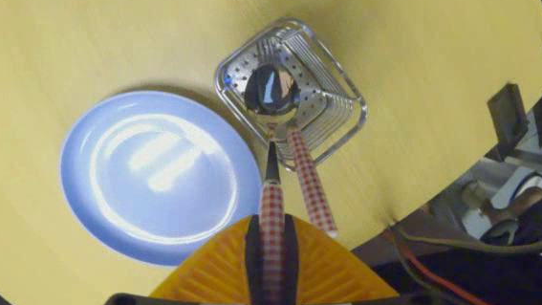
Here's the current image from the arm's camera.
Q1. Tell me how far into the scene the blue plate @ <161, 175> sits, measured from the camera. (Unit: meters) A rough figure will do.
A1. Roughly 0.31 m.

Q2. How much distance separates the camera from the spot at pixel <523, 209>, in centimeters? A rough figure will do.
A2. Around 80 cm.

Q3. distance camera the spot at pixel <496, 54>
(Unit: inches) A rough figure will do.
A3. Its depth is about 13 in.

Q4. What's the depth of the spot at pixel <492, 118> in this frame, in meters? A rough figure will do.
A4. The camera is 0.35 m from the spot at pixel <492, 118>.

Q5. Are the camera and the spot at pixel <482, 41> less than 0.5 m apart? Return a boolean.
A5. True

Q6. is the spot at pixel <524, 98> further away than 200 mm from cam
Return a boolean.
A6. True

